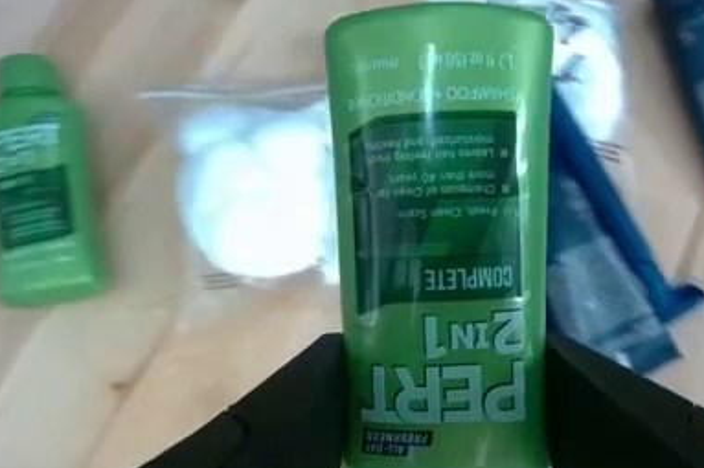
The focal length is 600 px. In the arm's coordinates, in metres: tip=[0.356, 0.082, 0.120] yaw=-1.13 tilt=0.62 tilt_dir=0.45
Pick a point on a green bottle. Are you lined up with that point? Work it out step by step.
Green bottle: pixel (442, 252)
Where the gripper would land if lowered straight down: (453, 367)
Offset right in the picture ~ -0.003 m
Offset up in the picture ~ 0.014 m
Picture right, in the arm's axes = (cos(yaw), sin(yaw)) = (cos(-1.13), sin(-1.13)) = (0.427, -0.904)
Picture up, in the arm's axes = (-sin(yaw), cos(yaw)) = (0.904, 0.427)
Move = offset right * picture right + offset up * picture up = -0.003 * (0.427, -0.904) + 0.014 * (0.904, 0.427) = (0.011, 0.009) m
New position = tip + move = (0.356, 0.082) + (0.011, 0.009) = (0.367, 0.091) m
Length of the move = sqrt(0.011**2 + 0.009**2) = 0.014 m
Lined up (within 0.02 m)? 0.014 < 0.02, so yes
